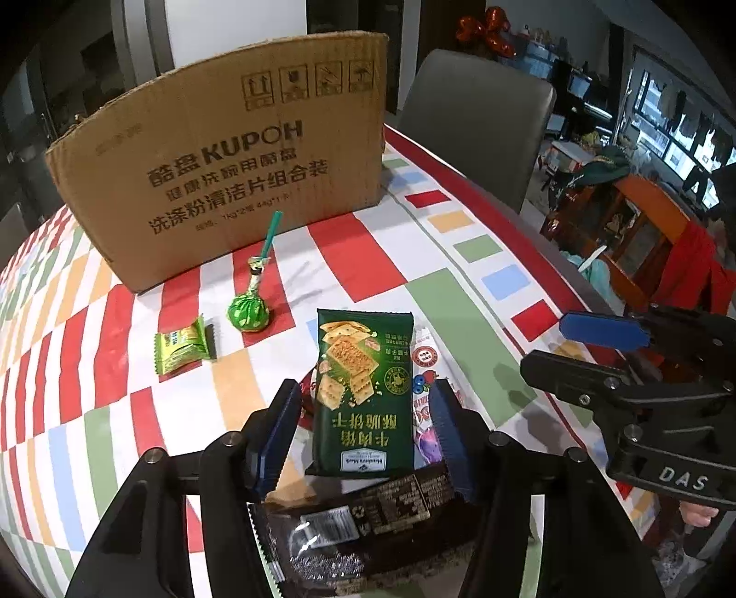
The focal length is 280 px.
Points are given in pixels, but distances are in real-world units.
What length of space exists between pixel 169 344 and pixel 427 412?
0.534ft

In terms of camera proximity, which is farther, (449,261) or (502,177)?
(502,177)

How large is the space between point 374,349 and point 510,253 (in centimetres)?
15.6

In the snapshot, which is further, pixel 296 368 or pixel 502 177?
pixel 502 177

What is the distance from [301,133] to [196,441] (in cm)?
20.0

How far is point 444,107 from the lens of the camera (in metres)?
0.549

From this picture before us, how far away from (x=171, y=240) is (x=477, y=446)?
220 millimetres

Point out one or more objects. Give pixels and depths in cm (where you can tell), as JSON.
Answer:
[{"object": "white-and-purple packet", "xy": [423, 391]}, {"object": "green cracker packet", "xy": [364, 391], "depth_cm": 12.8}, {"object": "small green candy", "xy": [182, 345], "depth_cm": 14.9}, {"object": "green lollipop", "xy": [251, 308], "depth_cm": 15.7}, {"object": "dark chocolate bar", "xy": [368, 525], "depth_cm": 9.8}, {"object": "brown cardboard box", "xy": [221, 179], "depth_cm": 15.3}]

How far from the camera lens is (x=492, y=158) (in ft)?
1.735

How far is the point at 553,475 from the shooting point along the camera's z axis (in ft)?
0.194

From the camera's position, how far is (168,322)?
0.569ft

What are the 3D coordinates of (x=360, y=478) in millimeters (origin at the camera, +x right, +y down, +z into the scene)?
(-2, 83, 124)

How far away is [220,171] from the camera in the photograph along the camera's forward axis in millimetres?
147

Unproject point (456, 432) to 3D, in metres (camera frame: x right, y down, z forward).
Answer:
(0.030, 0.039, 0.082)

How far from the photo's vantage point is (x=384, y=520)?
3.87 inches

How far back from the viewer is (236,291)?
18.8cm

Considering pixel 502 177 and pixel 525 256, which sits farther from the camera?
pixel 502 177

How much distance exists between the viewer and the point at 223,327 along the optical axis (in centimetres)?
17.3
